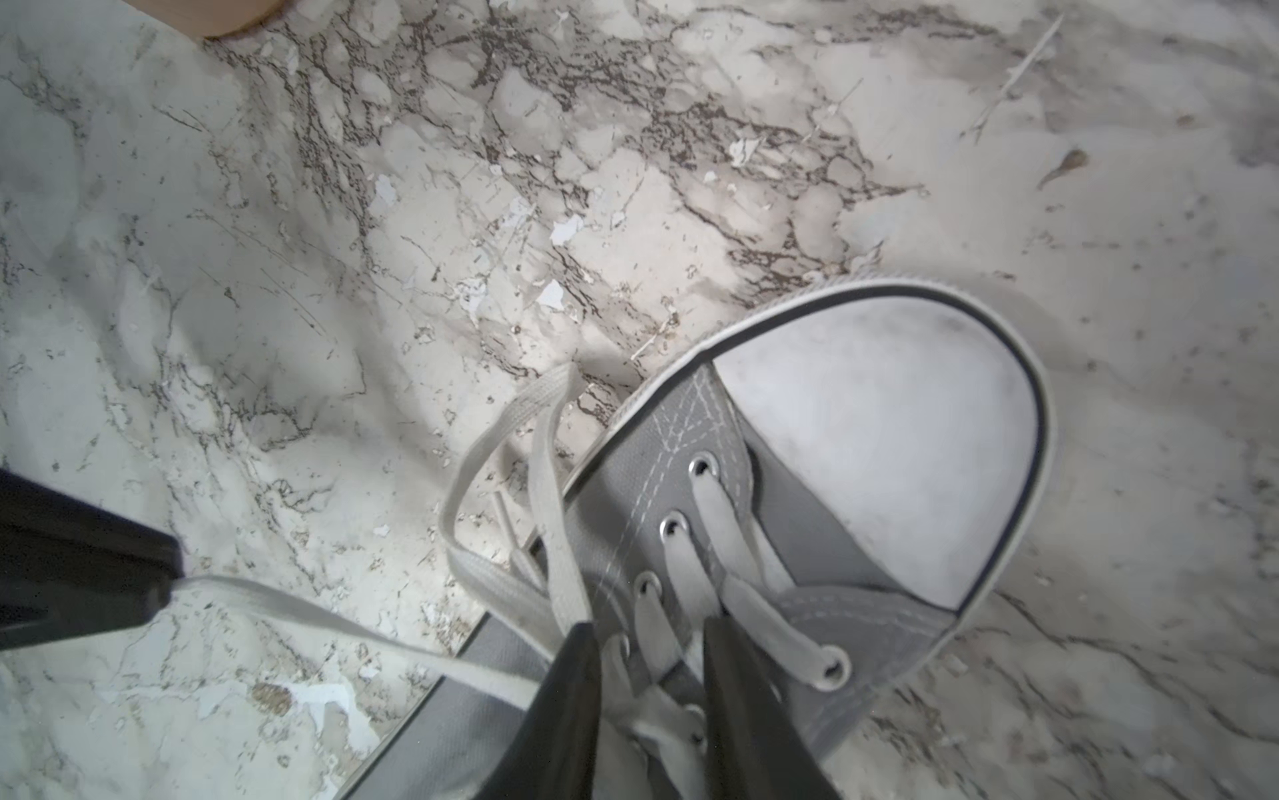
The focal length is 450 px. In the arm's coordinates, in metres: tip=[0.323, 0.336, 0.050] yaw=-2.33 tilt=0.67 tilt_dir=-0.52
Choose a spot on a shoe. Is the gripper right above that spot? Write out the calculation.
Shoe: pixel (865, 451)
Spot straight below the gripper: (645, 652)
Error right in the image: about 0.046 m
Error up in the image: about 0.040 m
Image right, in the arm's axes = (cos(yaw), sin(yaw)) = (cos(-2.33), sin(-2.33)) = (-0.688, -0.725)
Image up, in the arm's axes = (-sin(yaw), cos(yaw)) = (0.725, -0.688)
Move = error right * image right + error up * image up = 0.046 * (-0.688, -0.725) + 0.040 * (0.725, -0.688) = (-0.003, -0.061) m
Target = tip + move = (0.323, 0.336) + (-0.003, -0.061) = (0.320, 0.275) m
Length of the move = sqrt((-0.003)^2 + (-0.061)^2) = 0.061 m
Lined up (within 0.02 m)? 0.061 >= 0.02, so no
